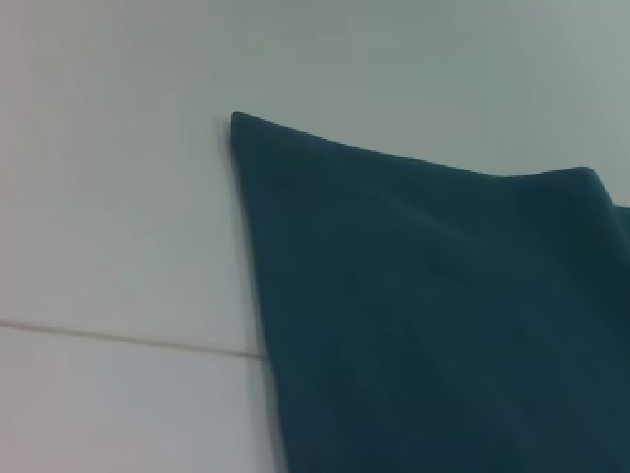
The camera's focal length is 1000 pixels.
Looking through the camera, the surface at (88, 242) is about 0.343 m away.
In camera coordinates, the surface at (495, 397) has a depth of 0.350 m.
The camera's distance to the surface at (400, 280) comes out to 0.383 m.
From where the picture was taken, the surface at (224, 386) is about 0.314 m away.
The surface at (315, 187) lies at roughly 0.411 m from the camera.
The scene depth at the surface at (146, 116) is 0.413 m.
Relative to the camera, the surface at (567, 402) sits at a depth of 0.362 m.
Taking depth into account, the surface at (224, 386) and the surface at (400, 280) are 0.097 m apart.
